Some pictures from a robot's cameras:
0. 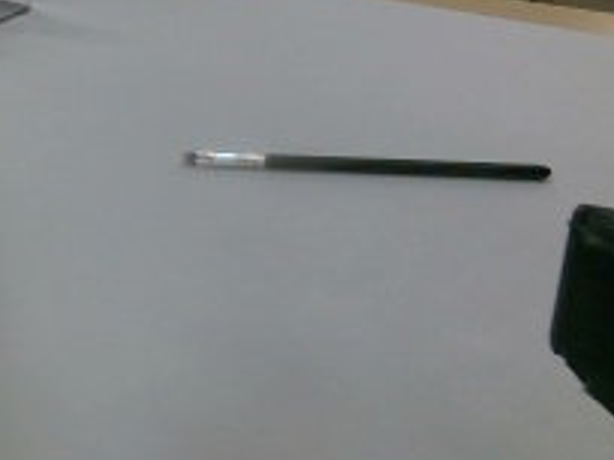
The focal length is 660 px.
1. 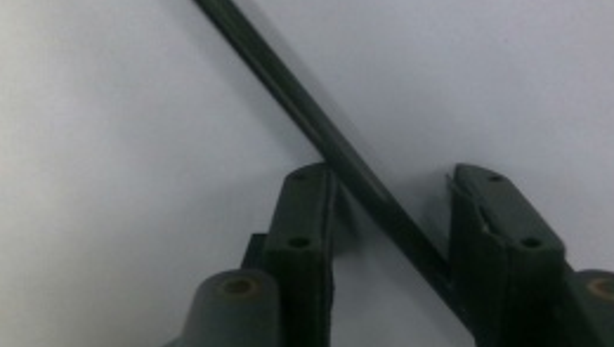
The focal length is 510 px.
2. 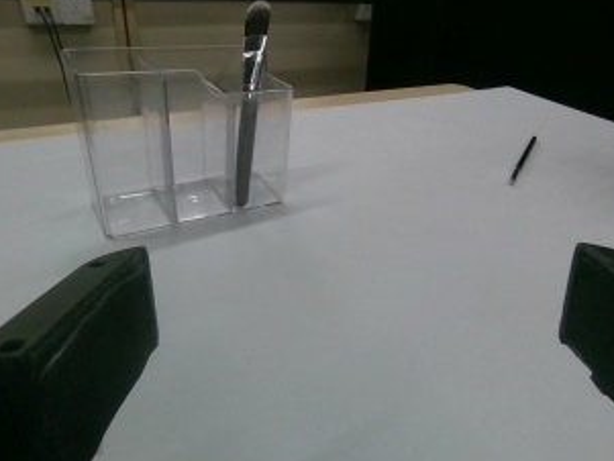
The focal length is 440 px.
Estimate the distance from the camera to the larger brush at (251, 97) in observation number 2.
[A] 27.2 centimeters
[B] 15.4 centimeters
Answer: A
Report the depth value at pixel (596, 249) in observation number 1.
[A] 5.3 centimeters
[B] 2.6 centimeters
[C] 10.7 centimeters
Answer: C
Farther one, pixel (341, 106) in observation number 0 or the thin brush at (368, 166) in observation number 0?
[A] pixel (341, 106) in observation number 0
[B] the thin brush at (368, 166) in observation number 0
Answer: A
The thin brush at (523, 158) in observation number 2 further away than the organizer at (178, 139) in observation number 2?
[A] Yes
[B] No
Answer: A
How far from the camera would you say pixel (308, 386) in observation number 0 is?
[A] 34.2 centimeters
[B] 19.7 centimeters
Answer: B
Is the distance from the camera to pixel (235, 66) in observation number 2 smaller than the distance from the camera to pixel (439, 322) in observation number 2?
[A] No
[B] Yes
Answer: A
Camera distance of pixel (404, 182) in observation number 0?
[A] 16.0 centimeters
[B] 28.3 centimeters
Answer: B
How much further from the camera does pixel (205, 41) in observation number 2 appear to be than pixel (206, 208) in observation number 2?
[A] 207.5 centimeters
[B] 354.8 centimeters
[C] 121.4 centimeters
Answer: C
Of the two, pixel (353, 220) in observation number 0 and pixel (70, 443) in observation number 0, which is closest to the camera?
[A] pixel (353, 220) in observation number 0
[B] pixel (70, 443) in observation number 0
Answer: B
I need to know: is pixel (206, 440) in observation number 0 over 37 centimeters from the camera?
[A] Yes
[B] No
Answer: B
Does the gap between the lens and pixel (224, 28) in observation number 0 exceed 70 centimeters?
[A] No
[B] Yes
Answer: A
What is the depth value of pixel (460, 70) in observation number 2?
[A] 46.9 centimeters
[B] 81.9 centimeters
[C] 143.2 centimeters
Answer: C
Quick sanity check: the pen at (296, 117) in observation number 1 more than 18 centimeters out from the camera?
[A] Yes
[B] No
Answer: B
